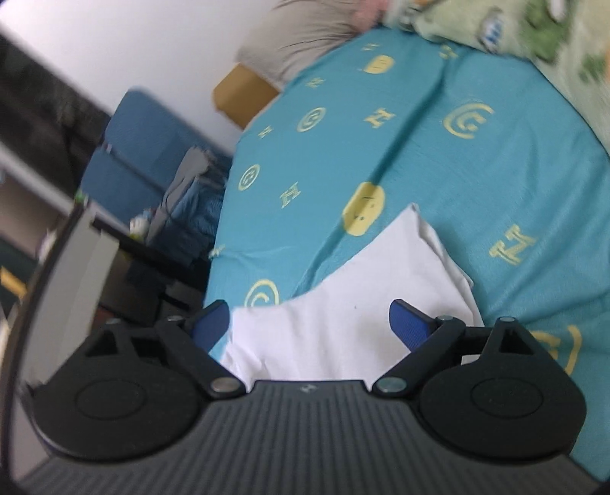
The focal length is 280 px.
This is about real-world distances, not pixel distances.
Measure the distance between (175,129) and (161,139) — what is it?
93 millimetres

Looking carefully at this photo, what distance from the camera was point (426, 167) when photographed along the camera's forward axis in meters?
0.32

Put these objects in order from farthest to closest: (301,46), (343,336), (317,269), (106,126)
1. (106,126)
2. (301,46)
3. (317,269)
4. (343,336)

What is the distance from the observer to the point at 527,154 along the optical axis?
0.23 m

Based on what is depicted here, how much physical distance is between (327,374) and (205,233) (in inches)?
38.53

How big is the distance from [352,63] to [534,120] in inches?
21.05

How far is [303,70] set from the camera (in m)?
0.77

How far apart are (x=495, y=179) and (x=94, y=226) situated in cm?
95.0

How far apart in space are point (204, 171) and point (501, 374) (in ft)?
3.68

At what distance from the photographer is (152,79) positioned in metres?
1.01

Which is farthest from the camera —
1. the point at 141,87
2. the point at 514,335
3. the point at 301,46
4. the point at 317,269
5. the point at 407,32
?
the point at 141,87

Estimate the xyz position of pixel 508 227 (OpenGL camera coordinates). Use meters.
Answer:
(0.183, 0.005, -0.213)

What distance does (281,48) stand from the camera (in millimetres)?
792

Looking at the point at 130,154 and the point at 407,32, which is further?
the point at 130,154

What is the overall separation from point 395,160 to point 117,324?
0.35 metres

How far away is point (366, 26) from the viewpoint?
2.274ft

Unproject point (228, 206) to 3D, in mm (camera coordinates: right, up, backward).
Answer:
(-193, 66, -664)

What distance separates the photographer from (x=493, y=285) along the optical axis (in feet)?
0.62

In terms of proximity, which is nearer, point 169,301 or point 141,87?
point 141,87

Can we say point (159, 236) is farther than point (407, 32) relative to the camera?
Yes

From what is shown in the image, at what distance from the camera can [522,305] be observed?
0.16 metres

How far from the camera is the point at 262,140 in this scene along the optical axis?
0.74 meters

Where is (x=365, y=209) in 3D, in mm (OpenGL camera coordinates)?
(68, 29, -339)
